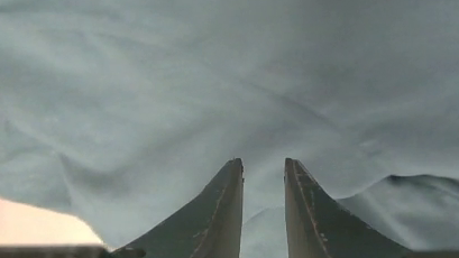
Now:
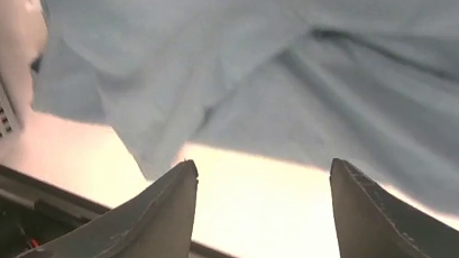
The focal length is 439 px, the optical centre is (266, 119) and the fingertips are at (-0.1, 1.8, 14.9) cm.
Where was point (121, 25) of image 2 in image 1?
[97, 113]
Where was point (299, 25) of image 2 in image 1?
[370, 165]
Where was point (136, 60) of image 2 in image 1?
[117, 154]
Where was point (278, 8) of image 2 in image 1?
[339, 137]
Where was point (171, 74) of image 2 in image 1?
[170, 185]
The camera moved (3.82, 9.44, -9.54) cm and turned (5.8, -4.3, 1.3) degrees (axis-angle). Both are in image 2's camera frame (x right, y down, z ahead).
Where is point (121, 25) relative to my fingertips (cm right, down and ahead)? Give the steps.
Match in image 1: (97, 113)
Lens distortion: small
Without the rotation = (97, 113) rotated by (-5.8, 4.3, -1.3) degrees = (134, 161)
Disparity in y = 161 − 25 = 136 px
Pixels from centre = 161 − 119 = 42 px
Depth = (focal length × move down − pixels from centre × move ahead) / disparity = (439 × 9.44 − 42 × (-9.54)) / 136 = (4144.16 − (-400.68)) / 136 = 4544.84 / 136 = 33.4 cm
Right of the camera = (x − centre x) × depth / focal length = (121 − 266) × 33.4 / 439 = -11.0 cm
Down from the camera = (y − centre y) × depth / focal length = (25 − 119) × 33.4 / 439 = -7.2 cm
From the fingertips = (right, down, depth) − fingertips = (-11.0, -7.2, 33.4) − (-0.1, 1.8, 14.9) = (-10.9, -9.0, 18.5) cm
Between the fingers? no
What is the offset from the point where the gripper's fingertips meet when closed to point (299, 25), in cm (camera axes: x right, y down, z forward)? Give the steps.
Match in image 1: (370, 165)
Lens distortion: small
Without the rotation = (370, 165) rotated by (-5.8, 4.3, -1.3) degrees = (409, 209)
Disparity in y = 209 − 25 = 184 px
Pixels from centre = 209 − 119 = 90 px
Depth = (focal length × move down − pixels from centre × move ahead) / disparity = (439 × 9.44 − 90 × (-9.54)) / 184 = (4144.16 − (-858.6)) / 184 = 5002.76 / 184 = 27.2 cm
Right of the camera = (x − centre x) × depth / focal length = (299 − 266) × 27.2 / 439 = 2.0 cm
Down from the camera = (y − centre y) × depth / focal length = (25 − 119) × 27.2 / 439 = -5.8 cm
From the fingertips = (right, down, depth) − fingertips = (2.0, -5.8, 27.2) − (-0.1, 1.8, 14.9) = (2.1, -7.6, 12.3) cm
Between the fingers? no
